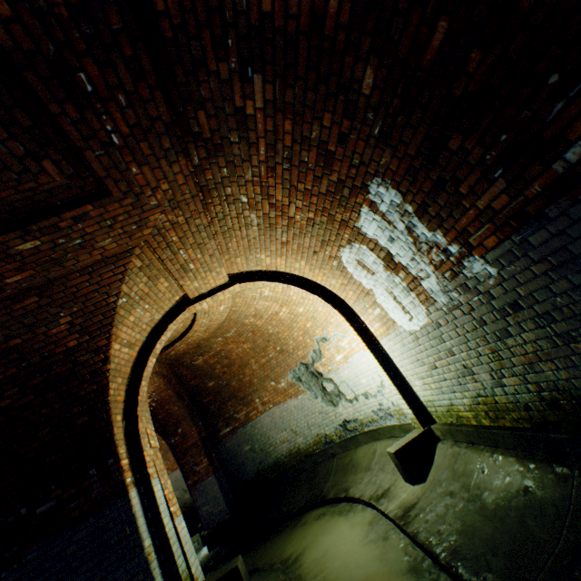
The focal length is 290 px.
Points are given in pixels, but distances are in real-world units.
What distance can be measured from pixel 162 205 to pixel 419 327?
3626 mm

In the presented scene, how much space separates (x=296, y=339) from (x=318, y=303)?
1.95 meters

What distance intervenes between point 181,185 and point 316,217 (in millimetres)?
1773

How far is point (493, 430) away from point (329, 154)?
12.1 feet

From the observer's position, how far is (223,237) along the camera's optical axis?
15.1ft

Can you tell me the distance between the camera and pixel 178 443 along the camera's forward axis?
8.19 metres

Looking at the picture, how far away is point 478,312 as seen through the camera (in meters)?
2.94

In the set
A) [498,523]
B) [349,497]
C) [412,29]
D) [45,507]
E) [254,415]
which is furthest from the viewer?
[254,415]

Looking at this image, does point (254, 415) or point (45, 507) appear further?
point (254, 415)

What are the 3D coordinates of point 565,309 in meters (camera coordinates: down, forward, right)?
(0.14, 2.19, 2.07)

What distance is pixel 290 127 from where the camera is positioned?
2.90m

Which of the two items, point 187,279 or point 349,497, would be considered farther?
point 349,497

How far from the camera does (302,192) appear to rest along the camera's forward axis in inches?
145

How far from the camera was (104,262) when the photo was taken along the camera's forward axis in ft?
12.3

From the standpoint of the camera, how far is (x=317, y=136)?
2916mm

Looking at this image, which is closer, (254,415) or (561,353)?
(561,353)

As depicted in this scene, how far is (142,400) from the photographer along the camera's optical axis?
4.98 meters

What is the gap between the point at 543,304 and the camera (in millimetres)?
2316

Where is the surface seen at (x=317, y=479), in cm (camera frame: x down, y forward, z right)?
(488, 749, 69)

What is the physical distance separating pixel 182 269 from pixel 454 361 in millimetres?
4095

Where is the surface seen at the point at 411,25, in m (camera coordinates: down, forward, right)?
(-1.74, 1.91, 0.80)

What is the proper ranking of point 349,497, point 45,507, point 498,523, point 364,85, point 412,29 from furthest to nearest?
point 349,497, point 45,507, point 498,523, point 364,85, point 412,29

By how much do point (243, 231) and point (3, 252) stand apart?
276 cm
